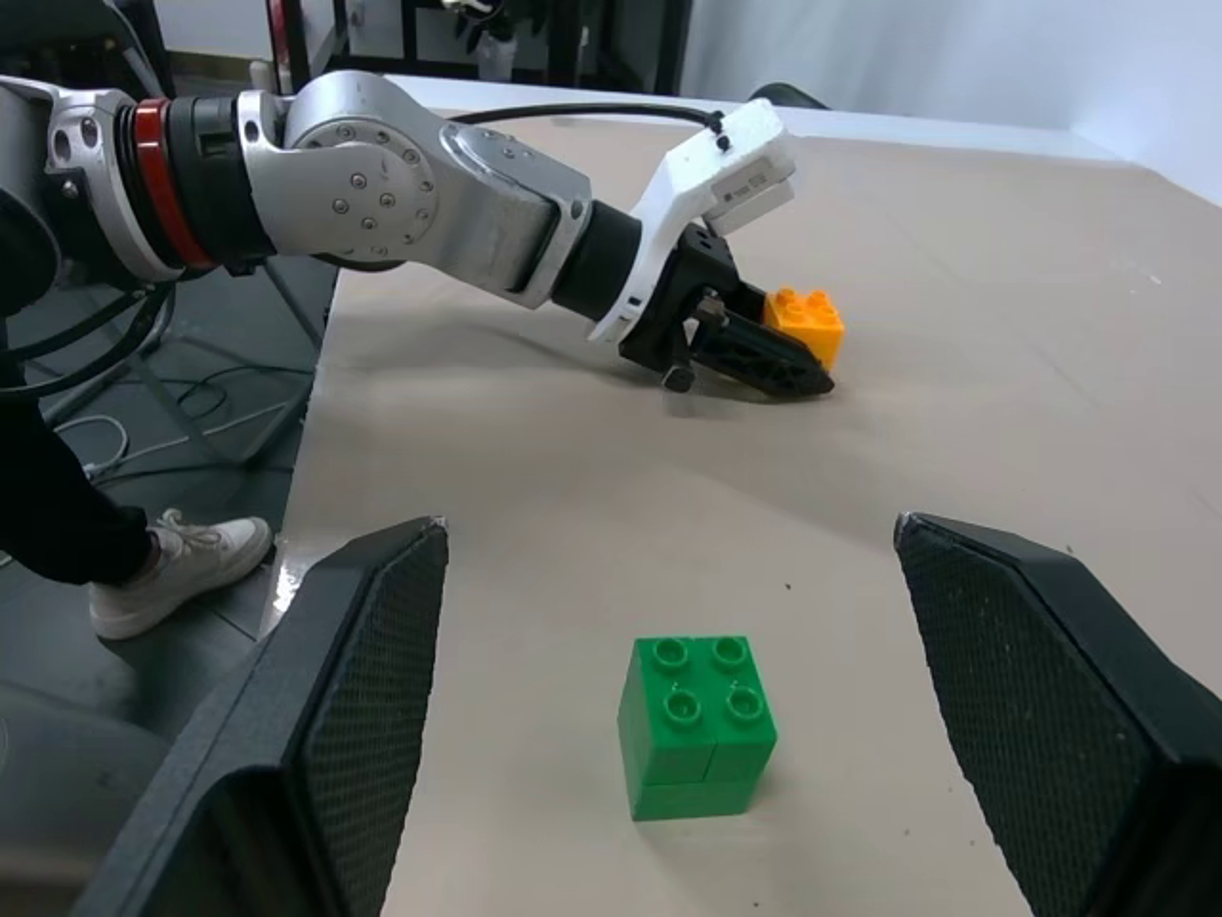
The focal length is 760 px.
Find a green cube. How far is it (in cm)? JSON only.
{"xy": [697, 726], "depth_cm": 17.9}
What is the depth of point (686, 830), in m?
0.195
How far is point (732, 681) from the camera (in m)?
0.190
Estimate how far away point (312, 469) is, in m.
0.283
